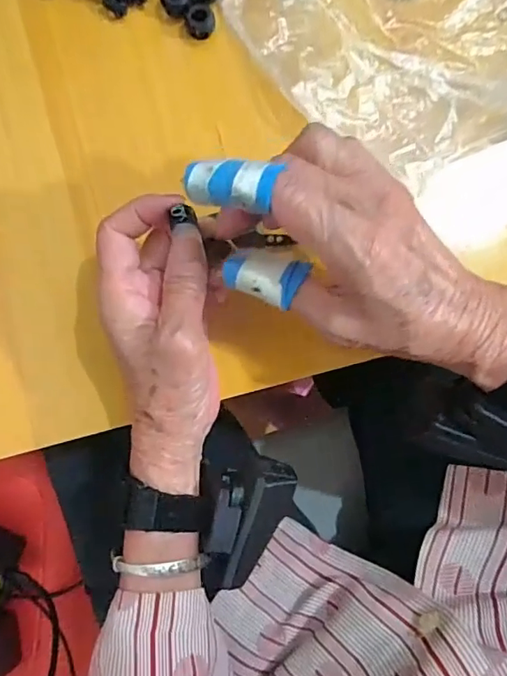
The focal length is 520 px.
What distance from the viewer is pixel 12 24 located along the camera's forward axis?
1.038ft

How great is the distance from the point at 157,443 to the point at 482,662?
0.19 metres

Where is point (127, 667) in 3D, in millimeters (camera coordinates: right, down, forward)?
(-62, 161, 248)

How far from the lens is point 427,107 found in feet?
1.03

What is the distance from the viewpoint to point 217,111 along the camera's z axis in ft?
1.04

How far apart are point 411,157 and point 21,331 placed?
0.832 feet

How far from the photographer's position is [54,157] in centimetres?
31.4

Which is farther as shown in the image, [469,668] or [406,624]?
[406,624]

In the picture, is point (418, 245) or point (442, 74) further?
point (442, 74)

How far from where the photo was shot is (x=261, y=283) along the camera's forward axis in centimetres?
24.7

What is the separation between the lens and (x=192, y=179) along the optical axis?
0.711 ft

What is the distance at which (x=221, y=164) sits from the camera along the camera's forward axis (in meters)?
0.21

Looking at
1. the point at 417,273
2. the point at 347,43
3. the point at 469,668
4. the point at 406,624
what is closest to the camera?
the point at 417,273

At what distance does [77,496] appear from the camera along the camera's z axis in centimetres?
39.0

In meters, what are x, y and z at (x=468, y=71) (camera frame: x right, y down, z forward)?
(0.127, -0.158, 0.316)

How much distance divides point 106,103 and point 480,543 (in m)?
0.36

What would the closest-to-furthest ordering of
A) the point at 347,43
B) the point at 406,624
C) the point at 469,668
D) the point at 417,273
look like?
the point at 417,273
the point at 469,668
the point at 406,624
the point at 347,43

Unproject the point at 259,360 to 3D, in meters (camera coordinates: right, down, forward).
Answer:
(0.004, 0.014, 0.319)

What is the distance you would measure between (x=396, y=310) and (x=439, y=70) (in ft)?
0.59

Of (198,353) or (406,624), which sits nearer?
(198,353)

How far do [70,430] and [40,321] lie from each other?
69mm

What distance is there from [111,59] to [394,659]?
1.227ft

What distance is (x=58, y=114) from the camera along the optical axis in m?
0.32
